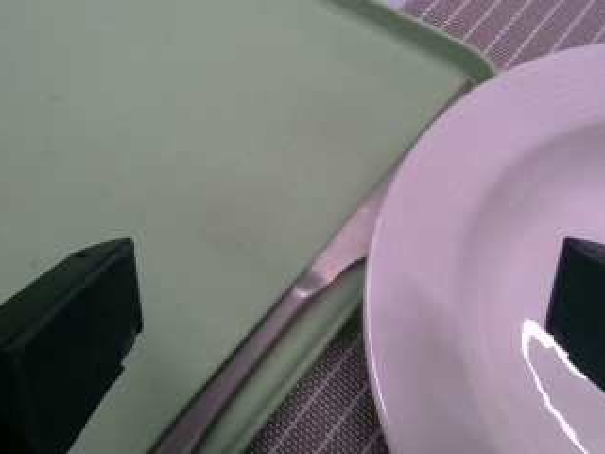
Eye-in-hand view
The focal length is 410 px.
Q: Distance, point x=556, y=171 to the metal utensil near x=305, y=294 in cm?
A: 11.0 cm.
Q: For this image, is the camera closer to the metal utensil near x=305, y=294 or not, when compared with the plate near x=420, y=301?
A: Nope.
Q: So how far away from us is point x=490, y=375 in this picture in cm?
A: 13.9 cm.
